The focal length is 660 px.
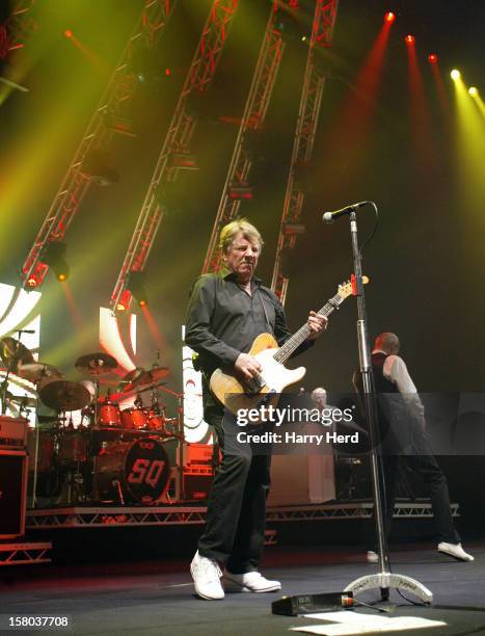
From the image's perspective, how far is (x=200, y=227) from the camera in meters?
11.9

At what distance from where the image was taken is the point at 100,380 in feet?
31.8

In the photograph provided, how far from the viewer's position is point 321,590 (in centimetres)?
320

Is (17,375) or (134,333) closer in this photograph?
(17,375)

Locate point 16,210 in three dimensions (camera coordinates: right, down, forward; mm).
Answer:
(-3200, -1519, 9398)

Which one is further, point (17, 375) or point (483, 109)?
point (483, 109)

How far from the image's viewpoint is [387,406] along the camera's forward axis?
506 centimetres

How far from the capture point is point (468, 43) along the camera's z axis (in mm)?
10531

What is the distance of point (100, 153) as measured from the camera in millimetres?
9672

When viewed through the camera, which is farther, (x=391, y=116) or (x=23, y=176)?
(x=391, y=116)

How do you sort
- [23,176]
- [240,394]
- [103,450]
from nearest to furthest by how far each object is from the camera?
[240,394]
[103,450]
[23,176]

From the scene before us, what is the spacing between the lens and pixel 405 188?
1117 cm

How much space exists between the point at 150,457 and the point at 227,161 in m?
6.50

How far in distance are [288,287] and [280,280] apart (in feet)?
1.33

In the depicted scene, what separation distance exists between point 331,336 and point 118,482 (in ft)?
18.0

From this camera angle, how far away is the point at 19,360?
754 cm

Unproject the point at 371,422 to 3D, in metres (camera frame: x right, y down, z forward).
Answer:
(0.52, 0.42, 2.69)

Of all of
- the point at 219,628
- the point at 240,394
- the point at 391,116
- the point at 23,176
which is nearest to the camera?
the point at 219,628

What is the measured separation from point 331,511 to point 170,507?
2.24 meters

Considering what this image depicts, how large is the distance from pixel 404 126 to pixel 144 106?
4.40 m

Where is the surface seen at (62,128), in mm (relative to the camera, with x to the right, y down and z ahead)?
(-2713, -2862, 10039)

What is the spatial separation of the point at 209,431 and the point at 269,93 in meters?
5.93

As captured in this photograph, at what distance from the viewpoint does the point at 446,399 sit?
31.0 ft
